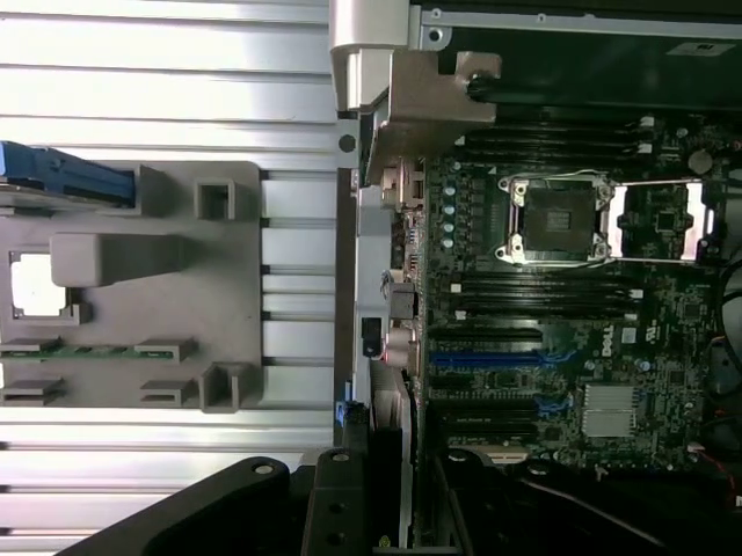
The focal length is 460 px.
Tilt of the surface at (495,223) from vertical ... 89 degrees
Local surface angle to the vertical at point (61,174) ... 3 degrees
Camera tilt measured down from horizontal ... 85 degrees
